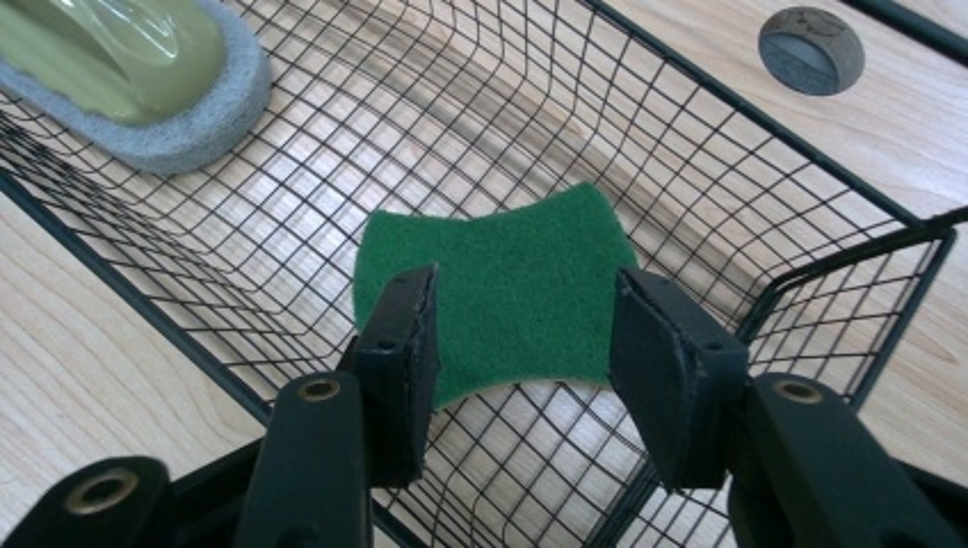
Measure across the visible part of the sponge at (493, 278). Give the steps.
Physical span ~ 5.8 cm
Endpoints: (486, 219), (506, 382)
Span in the image = sqrt((506 - 486)**2 + (382 - 219)**2) = 164 px
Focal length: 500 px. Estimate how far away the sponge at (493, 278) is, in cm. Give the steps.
Distance = focal length * physical span / span in the image = 500 * 5.8 / 164 = 17.7 cm
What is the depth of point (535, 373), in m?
0.171
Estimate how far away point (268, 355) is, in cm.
19.2
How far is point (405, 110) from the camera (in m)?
0.221
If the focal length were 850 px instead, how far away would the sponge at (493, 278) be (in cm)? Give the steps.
Distance = focal length * physical span / span in the image = 850 * 5.8 / 164 = 30.1 cm
